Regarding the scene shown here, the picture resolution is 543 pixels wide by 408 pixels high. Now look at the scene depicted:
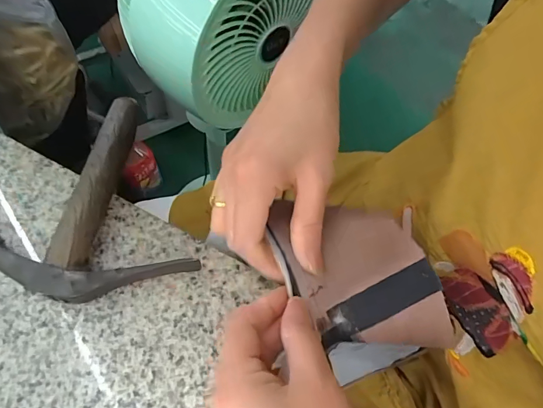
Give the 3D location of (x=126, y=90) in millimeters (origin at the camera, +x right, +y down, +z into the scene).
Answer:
(-544, -426, 1478)

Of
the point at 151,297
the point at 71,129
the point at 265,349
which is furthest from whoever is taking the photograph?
the point at 71,129

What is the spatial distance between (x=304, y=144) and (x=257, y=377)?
11.6 centimetres

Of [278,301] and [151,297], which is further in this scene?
[151,297]

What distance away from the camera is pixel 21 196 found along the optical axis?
0.279m

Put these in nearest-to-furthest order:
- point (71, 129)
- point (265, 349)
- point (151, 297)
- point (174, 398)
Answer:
point (265, 349) → point (174, 398) → point (151, 297) → point (71, 129)

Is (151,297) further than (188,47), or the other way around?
(188,47)

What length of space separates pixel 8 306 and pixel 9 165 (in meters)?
0.108

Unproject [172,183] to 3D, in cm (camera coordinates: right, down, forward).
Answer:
(-29.4, -6.0, 116.4)

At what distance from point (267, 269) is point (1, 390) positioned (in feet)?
0.541

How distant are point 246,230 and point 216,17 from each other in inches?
9.56

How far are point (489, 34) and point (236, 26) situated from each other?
252 mm

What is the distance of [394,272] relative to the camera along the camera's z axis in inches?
8.51

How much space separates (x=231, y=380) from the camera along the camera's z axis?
0.541ft

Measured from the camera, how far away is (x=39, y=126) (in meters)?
0.694

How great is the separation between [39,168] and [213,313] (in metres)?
0.171

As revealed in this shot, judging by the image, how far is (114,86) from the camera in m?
1.434

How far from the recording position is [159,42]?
0.428m

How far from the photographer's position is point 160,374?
232 mm

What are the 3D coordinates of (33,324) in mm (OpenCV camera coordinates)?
(-145, 73, 240)

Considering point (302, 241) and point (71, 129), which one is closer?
point (302, 241)

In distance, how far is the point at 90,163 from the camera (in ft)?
0.864

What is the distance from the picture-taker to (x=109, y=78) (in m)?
1.385
